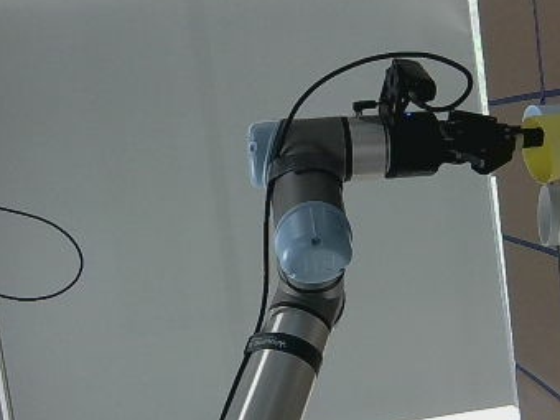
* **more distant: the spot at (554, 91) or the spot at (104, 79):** the spot at (104, 79)
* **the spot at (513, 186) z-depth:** 129 centimeters
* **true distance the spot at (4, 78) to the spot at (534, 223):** 123 centimeters
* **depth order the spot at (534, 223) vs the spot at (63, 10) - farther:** the spot at (63, 10)
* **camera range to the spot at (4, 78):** 178 centimeters
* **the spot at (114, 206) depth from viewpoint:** 183 centimeters
